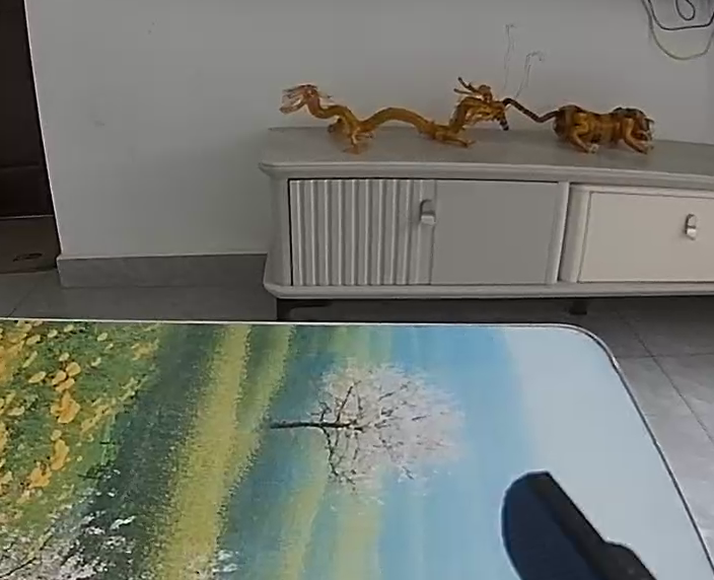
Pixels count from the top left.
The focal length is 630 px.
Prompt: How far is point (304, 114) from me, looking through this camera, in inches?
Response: 55.5 inches

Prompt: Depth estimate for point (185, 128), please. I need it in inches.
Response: 55.9 inches

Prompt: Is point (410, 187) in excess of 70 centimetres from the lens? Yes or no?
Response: yes

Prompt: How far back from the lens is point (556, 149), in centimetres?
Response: 132.3 centimetres

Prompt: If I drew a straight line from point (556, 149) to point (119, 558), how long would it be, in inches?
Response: 49.9 inches

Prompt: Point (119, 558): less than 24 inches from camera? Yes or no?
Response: yes

